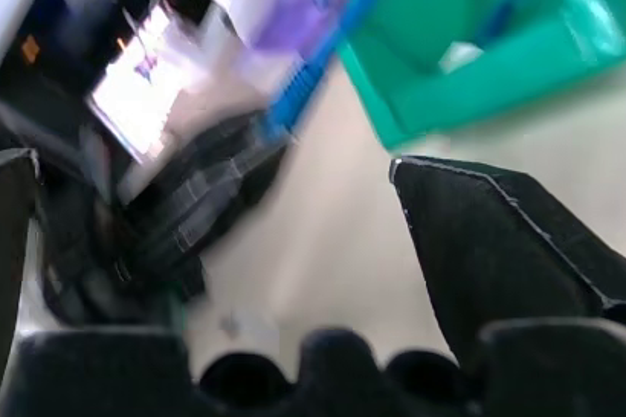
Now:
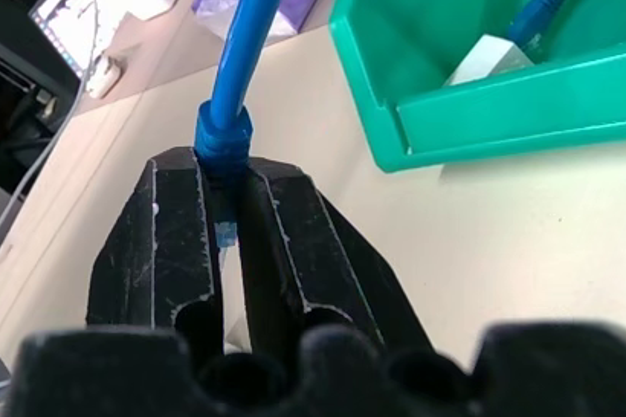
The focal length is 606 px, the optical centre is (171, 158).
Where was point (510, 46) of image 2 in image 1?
[472, 45]
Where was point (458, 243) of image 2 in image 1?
hidden
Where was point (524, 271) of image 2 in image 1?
hidden
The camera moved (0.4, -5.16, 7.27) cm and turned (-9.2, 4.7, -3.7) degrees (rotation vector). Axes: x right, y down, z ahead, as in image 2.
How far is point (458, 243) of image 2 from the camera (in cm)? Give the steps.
Same point in image 1: hidden, so can't triangulate
Estimated depth ≈ 22.8 cm
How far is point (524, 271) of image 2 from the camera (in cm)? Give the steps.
Same point in image 1: hidden, so can't triangulate
Estimated depth ≈ 20.4 cm
